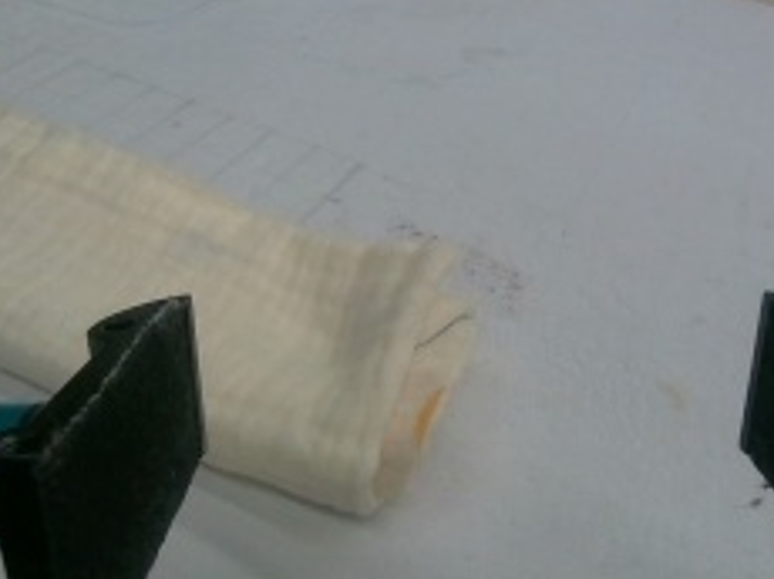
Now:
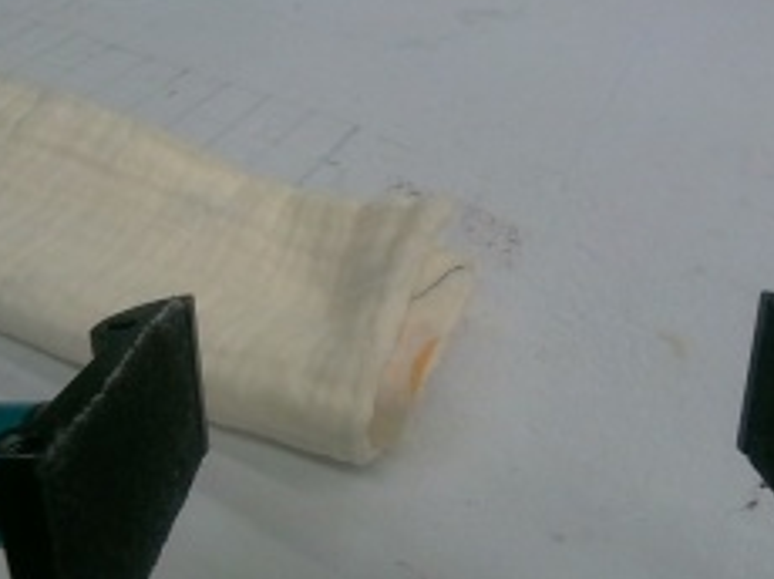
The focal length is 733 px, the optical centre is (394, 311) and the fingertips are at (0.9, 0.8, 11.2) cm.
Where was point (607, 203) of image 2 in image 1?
[608, 250]
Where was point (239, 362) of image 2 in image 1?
[244, 408]
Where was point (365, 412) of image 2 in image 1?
[370, 462]
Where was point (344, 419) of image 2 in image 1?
[350, 469]
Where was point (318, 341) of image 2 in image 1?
[323, 388]
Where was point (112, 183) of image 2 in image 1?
[116, 220]
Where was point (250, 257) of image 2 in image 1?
[254, 299]
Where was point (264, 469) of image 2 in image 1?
[266, 517]
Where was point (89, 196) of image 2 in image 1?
[93, 233]
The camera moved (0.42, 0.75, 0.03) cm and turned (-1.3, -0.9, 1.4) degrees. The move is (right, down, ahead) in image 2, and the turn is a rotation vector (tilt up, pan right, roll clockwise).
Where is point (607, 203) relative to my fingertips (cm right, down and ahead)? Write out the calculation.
In image 1: (608, 250)
Lens distortion: small
Corrected for the turn = (608, 250) rotated by (1.3, 0.9, -1.4) degrees = (619, 227)
Shift in y = 227 - 203 = 24 px
Pixels from centre = 227 - 311 = -84 px
Depth = (focal length × move down - pixels from centre × move ahead) / shift = (733 × 0.75 - (-84) × 0.03) / 24 = (549.75 - (-2.52)) / 24 = 552.27 / 24 = 23.0 cm
Right of the camera = (x - centre x) × depth / focal length = (607 - 394) × 23.0 / 733 = 6.7 cm
Down from the camera = (y - centre y) × depth / focal length = (203 - 311) × 23.0 / 733 = -3.4 cm
Offset = (right, down, depth) - fingertips = (6.7, -3.4, 23.0) - (0.9, 0.8, 11.2) = (5.8, -4.2, 11.8) cm
Between the fingers? no
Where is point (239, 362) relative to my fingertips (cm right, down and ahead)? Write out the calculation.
In image 1: (244, 408)
Lens distortion: small
Corrected for the turn = (244, 408) rotated by (1.3, 0.9, -1.4) degrees = (259, 394)
Shift in y = 394 - 362 = 32 px
Pixels from centre = 394 - 311 = 83 px
Depth = (focal length × move down - pixels from centre × move ahead) / shift = (733 × 0.75 - 83 × 0.03) / 32 = (549.75 - 2.49) / 32 = 547.26 / 32 = 17.1 cm
Right of the camera = (x - centre x) × depth / focal length = (239 - 394) × 17.1 / 733 = -3.6 cm
Down from the camera = (y - centre y) × depth / focal length = (362 - 311) × 17.1 / 733 = 1.2 cm
Offset = (right, down, depth) - fingertips = (-3.6, 1.2, 17.1) - (0.9, 0.8, 11.2) = (-4.5, 0.4, 5.9) cm
Between the fingers? no
